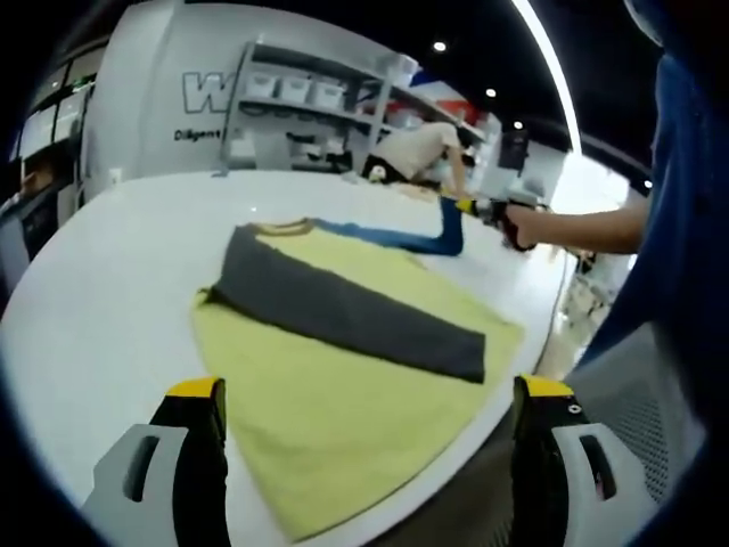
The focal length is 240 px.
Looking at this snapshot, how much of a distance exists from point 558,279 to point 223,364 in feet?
2.870

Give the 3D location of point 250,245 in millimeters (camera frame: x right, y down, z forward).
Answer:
(-182, -42, 335)

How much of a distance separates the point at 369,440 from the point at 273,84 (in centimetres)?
242.0

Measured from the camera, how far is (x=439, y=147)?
151.5 centimetres

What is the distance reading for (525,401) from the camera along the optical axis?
3.06 inches

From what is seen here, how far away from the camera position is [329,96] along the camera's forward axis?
1.851 meters

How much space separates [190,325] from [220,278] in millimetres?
70

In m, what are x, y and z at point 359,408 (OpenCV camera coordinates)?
(-0.008, 0.105, 0.167)

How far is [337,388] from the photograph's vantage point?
0.180 m

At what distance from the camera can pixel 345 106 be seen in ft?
8.426

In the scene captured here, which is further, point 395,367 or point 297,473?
point 395,367

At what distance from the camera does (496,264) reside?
1.818 ft

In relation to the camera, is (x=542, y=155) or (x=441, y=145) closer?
(x=441, y=145)

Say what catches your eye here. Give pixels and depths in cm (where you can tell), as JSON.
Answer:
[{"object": "white worktop", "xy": [103, 296]}, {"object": "dark grey sleeve", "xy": [353, 313], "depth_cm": 26.6}]

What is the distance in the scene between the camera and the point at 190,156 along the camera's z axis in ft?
5.905

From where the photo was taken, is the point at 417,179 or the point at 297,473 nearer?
the point at 297,473

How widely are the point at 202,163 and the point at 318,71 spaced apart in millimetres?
1665

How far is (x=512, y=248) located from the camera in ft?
2.515
